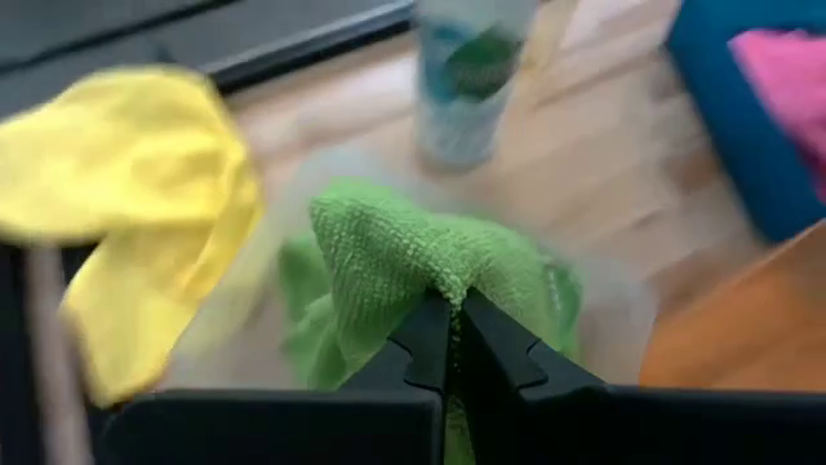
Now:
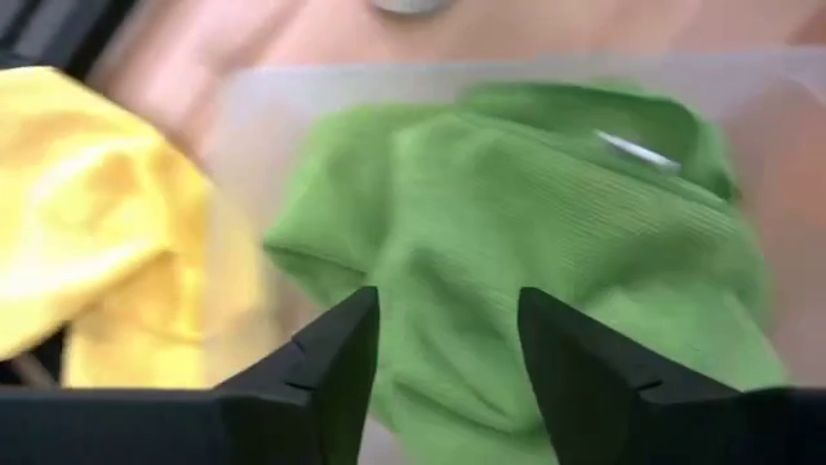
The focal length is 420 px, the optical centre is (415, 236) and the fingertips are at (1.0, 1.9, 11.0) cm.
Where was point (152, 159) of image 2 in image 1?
[235, 165]
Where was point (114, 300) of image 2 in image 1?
[146, 239]
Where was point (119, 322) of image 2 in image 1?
[136, 255]
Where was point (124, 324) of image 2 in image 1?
[138, 259]
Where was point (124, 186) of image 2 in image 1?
[205, 170]
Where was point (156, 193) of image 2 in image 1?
[226, 187]
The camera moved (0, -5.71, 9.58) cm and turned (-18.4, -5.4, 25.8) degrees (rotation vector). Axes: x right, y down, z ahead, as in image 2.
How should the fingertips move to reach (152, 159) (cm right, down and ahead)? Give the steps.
Same point in image 1: (235, 165)
Lens distortion: small
Corrected for the turn = (235, 165) rotated by (18.4, 5.4, -25.8) degrees = (224, 109)
Parallax in x = 224 - 152 = 72 px
Pixels from centre = 224 - 415 = -191 px
Depth = (focal length · move right - pixels from centre · move ahead) / parallax = (420 · 0 - (-191) · 9.58) / 72 = (0 - (-1829.78)) / 72 = 1829.78 / 72 = 25.4 cm
Right of the camera ≈ -16.1 cm
Down from the camera ≈ -4.7 cm
From the fingertips = (right, down, depth) - fingertips = (-16.1, -4.7, 25.4) - (1.0, 1.9, 11.0) = (-17.1, -6.6, 14.4) cm
Would the fingertips close on that exact spot? no
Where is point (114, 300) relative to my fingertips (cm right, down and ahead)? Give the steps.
Same point in image 1: (146, 239)
Lens distortion: small
Corrected for the turn = (146, 239) rotated by (18.4, 5.4, -25.8) degrees = (194, 214)
Parallax in y = 214 - 300 = -86 px
Pixels from centre = 214 - 236 = -22 px
Depth = (focal length · move down - pixels from centre · move ahead) / parallax = (420 · (-5.71) - (-22) · 9.58) / (-86) = (-2398.2 - (-210.76)) / (-86) = -2187.44 / (-86) = 25.4 cm
Right of the camera ≈ -18.5 cm
Down from the camera ≈ 4.0 cm
From the fingertips = (right, down, depth) - fingertips = (-18.5, 4.0, 25.4) - (1.0, 1.9, 11.0) = (-19.5, 2.1, 14.4) cm
Would the fingertips close on that exact spot? no
